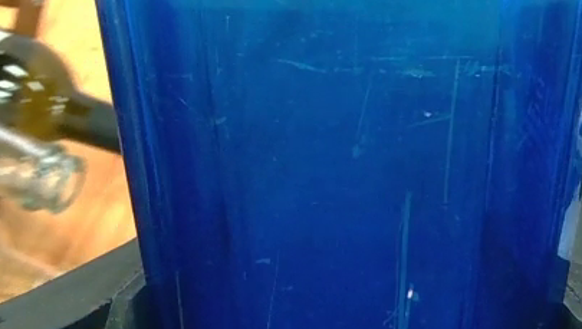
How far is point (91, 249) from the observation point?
0.51 meters

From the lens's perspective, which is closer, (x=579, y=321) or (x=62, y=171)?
(x=579, y=321)

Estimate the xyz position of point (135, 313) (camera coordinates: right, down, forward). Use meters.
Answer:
(-0.020, 0.020, 0.086)

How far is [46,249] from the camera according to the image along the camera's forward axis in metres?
0.50

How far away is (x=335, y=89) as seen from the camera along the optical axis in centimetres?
7.3

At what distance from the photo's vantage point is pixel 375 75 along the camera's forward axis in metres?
0.07

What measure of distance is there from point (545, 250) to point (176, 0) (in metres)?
0.06

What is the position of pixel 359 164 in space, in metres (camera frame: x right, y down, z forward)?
(0.009, 0.000, 0.077)

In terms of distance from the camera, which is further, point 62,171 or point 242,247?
point 62,171

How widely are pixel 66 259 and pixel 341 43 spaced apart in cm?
47.0

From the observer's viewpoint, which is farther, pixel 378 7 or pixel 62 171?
pixel 62 171

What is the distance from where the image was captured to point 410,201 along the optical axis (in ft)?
0.26

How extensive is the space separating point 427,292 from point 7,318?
2.06 inches

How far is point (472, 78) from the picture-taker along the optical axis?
0.07 m

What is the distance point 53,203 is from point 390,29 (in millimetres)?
249

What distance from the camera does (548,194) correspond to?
0.256 feet

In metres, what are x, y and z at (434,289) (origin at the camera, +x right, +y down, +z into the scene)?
(0.020, 0.017, 0.083)

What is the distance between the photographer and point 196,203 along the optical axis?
0.267ft

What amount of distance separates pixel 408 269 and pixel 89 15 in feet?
2.08

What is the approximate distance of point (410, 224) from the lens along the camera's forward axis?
0.08 meters
